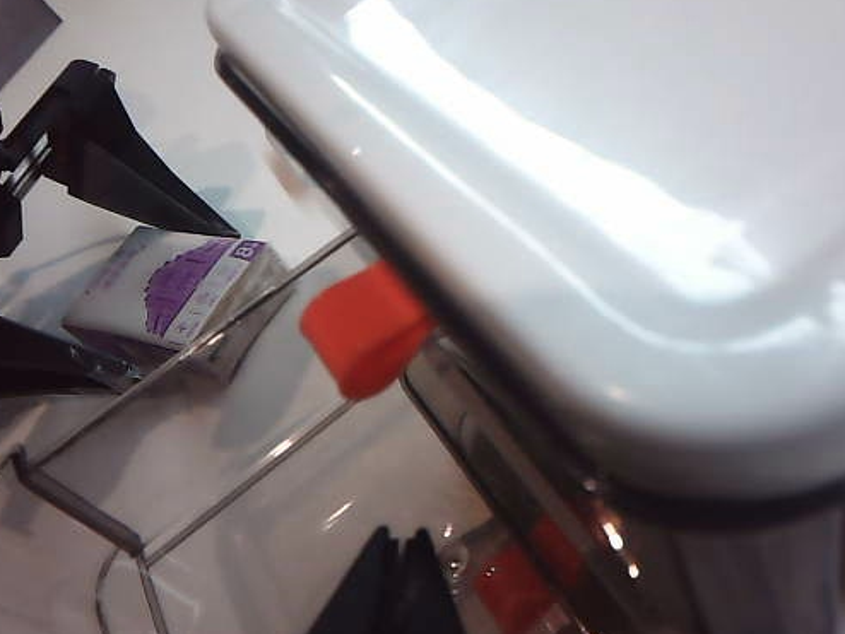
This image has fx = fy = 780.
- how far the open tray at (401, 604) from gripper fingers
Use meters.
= 0.007
